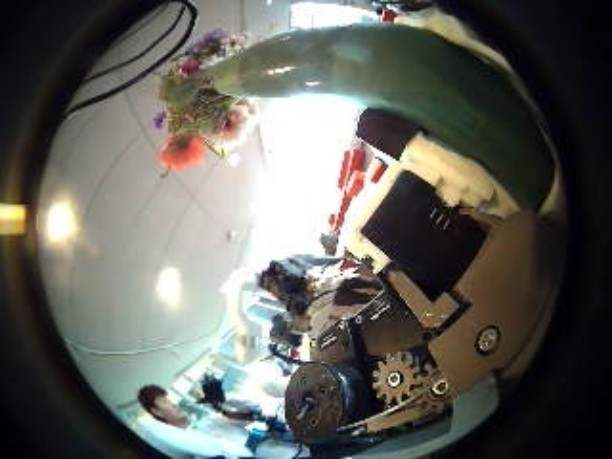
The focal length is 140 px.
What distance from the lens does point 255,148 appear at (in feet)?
10.60

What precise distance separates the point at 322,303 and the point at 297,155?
474.8 cm

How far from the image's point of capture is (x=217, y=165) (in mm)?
2131

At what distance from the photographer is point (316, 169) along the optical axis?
15.240 feet

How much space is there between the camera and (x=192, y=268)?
191.0cm

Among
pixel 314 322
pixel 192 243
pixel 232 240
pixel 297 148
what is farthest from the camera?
pixel 297 148

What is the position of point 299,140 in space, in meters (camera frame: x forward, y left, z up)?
(4.009, 0.076, 2.621)

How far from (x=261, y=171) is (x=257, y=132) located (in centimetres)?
105.3

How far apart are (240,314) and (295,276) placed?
231 mm

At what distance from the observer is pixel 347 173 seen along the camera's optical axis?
449.8 cm

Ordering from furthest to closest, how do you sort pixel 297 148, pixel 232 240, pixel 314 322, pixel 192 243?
pixel 297 148 → pixel 232 240 → pixel 192 243 → pixel 314 322

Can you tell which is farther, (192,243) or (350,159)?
(350,159)

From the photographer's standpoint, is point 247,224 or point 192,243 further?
point 247,224

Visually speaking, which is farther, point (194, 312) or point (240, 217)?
point (240, 217)

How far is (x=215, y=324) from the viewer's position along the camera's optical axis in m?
2.52

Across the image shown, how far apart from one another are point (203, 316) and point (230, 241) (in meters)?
1.66

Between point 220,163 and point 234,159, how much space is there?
428 millimetres

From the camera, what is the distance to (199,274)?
2.09 meters

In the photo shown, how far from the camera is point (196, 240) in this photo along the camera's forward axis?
77.05 inches

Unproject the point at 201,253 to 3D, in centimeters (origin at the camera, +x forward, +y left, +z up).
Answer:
(211.9, 169.4, -45.8)

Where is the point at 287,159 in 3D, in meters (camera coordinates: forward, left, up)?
(4.406, 0.452, 2.159)

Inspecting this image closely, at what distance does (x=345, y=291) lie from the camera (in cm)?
132.6

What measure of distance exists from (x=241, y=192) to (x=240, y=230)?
2.987 ft
